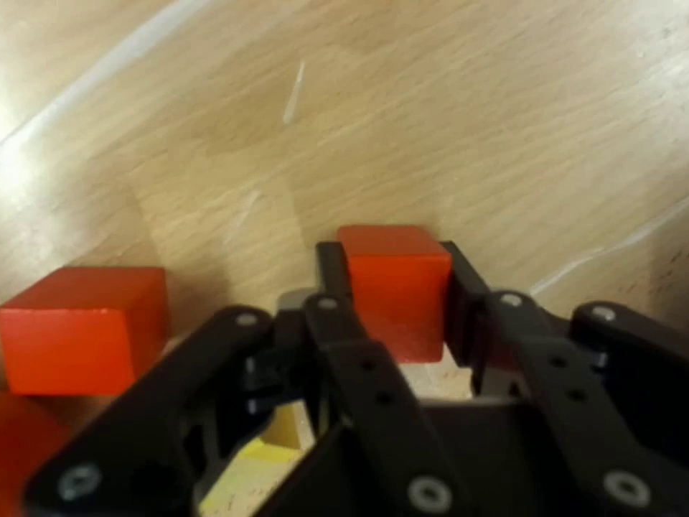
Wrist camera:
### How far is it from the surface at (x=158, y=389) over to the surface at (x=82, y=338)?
About 6.1 centimetres

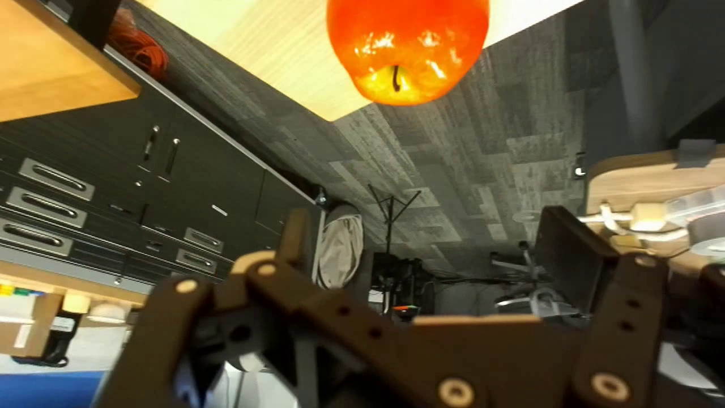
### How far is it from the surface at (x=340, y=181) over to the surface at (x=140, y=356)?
About 251.0 centimetres

